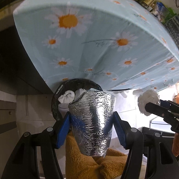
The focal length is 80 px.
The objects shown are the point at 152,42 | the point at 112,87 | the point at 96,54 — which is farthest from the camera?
the point at 112,87

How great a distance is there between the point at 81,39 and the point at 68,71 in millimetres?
159

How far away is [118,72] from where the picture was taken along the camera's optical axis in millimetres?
291

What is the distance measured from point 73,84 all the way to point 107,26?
1.090 ft

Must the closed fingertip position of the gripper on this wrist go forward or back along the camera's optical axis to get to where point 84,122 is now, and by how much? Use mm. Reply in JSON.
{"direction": "back", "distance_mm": 41}

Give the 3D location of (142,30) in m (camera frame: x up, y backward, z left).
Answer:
(0.101, -0.097, -0.088)

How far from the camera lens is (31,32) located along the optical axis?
8.5 cm

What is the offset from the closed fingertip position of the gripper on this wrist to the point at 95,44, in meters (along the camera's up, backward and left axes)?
(0.126, -0.020, -0.007)

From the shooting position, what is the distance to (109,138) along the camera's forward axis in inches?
3.60

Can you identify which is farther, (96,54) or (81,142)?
(96,54)

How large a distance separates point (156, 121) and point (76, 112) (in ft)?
5.194

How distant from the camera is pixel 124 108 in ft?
3.475

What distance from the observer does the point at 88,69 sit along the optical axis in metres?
0.283

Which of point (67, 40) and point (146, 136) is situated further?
point (67, 40)

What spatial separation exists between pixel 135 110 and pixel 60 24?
4.303ft

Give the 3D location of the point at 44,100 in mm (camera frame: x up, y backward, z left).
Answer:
(-109, -800, 473)

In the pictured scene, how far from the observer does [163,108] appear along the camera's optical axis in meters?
0.101

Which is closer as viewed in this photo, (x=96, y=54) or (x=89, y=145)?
(x=89, y=145)

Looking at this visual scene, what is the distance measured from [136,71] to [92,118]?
0.277m

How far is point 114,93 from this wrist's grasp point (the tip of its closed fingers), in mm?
984

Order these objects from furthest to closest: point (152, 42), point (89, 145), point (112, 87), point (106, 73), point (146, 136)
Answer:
1. point (112, 87)
2. point (106, 73)
3. point (152, 42)
4. point (89, 145)
5. point (146, 136)

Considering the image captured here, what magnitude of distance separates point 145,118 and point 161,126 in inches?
13.94

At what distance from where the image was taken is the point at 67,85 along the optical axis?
0.378m

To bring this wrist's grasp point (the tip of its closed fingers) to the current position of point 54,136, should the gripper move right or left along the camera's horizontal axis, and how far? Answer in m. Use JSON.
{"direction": "left", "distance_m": 0.037}

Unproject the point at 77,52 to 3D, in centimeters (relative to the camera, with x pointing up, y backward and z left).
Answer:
(8.1, -17.6, 2.7)

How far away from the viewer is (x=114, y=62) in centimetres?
22.8

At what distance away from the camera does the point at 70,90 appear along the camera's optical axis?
43.9 cm
